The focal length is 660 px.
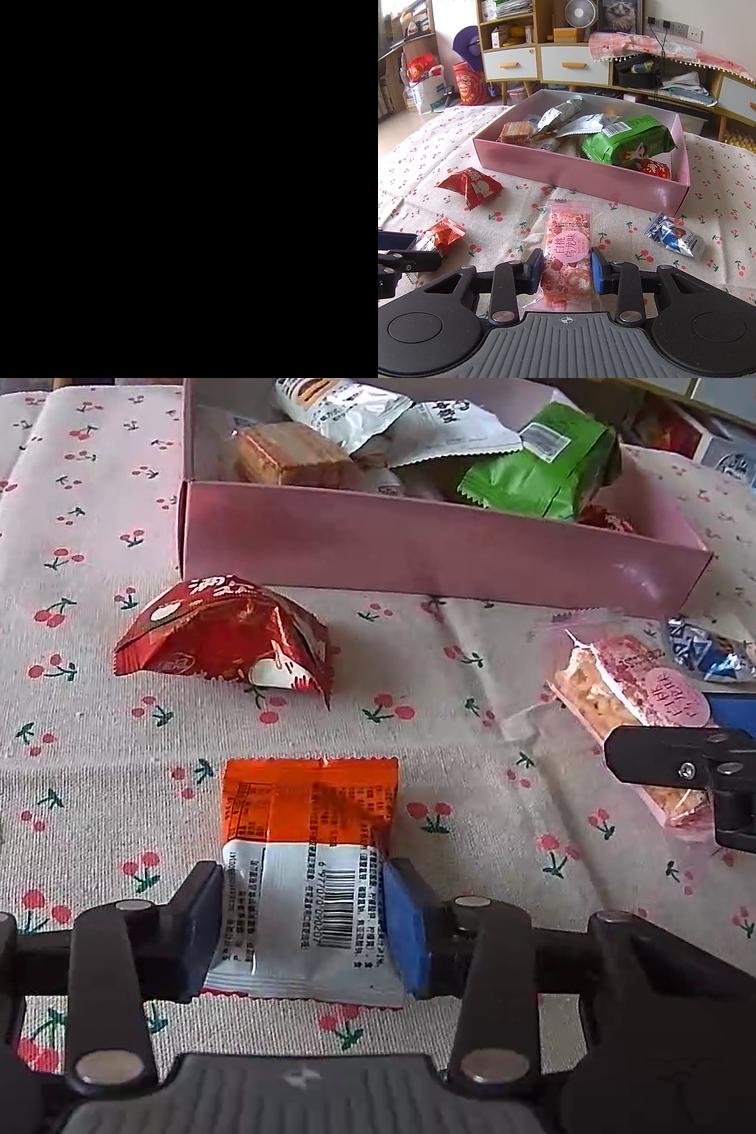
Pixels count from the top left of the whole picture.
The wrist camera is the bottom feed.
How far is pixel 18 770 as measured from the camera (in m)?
0.171

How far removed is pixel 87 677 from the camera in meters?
0.200

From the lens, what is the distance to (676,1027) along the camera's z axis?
0.220 ft

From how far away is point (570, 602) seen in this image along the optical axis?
28.8 centimetres

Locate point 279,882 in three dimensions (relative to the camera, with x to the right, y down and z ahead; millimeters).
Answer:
(-22, 29, 147)

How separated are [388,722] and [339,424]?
13.9cm

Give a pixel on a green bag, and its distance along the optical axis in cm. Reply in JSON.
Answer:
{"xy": [544, 463], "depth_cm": 26.3}

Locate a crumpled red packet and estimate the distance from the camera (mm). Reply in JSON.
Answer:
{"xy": [224, 647], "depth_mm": 198}

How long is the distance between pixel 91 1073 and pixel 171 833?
0.122m

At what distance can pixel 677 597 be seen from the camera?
0.298m

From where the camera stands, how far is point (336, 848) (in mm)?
153

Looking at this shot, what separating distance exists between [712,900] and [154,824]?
0.609 feet

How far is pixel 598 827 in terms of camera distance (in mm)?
212

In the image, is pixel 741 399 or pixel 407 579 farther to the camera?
pixel 741 399

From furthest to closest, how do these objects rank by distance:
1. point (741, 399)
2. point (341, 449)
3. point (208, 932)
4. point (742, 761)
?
point (741, 399), point (341, 449), point (742, 761), point (208, 932)

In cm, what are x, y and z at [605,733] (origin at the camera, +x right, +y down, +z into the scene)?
(8.1, -0.7, 22.2)

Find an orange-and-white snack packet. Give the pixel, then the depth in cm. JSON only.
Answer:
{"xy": [309, 857], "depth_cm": 15.1}

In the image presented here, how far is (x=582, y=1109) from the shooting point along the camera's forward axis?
0.181 feet

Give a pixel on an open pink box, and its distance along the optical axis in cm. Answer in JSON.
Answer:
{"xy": [430, 549], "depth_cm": 24.8}

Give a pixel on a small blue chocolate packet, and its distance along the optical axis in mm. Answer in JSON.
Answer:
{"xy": [707, 651], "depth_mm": 279}

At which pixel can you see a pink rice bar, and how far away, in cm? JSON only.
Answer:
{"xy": [625, 690], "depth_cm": 20.8}

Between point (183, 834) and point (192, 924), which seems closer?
point (192, 924)
